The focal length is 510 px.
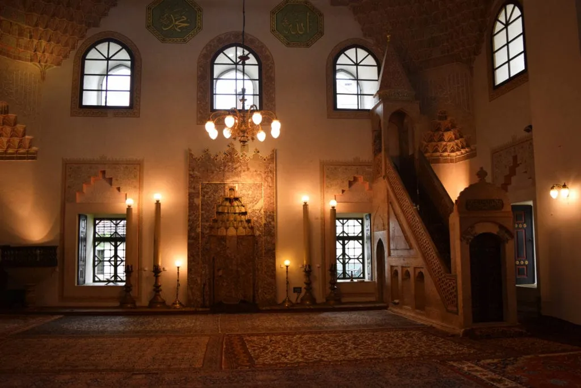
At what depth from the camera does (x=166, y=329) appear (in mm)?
7258

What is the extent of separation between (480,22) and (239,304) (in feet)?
22.7

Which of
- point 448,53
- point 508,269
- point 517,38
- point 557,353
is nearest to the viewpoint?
point 557,353

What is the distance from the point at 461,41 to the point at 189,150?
5.71 metres

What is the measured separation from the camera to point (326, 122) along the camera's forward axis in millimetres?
10500

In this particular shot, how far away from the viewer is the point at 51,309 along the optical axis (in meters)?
9.05

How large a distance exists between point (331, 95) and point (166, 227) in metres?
4.26

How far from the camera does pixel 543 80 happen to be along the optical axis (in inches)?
284

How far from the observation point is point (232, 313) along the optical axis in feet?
29.7

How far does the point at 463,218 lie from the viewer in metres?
6.64

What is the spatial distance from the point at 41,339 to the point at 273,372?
10.9 ft

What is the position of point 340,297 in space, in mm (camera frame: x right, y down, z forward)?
(954, 1995, 9867)

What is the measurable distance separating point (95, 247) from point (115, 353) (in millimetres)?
5224

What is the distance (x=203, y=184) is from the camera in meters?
10.0

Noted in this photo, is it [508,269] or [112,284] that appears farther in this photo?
[112,284]

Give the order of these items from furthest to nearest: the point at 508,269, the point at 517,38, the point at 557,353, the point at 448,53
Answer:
the point at 448,53
the point at 517,38
the point at 508,269
the point at 557,353

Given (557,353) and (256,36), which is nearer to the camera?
(557,353)

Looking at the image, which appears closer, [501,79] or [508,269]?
[508,269]

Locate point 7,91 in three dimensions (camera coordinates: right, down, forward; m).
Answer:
(-5.32, -1.92, 9.65)

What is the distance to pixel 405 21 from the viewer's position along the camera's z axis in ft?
34.4

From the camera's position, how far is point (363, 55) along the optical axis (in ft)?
35.8

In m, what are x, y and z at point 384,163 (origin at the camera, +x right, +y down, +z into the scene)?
(1.77, -0.58, 9.67)

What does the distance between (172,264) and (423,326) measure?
4946 millimetres
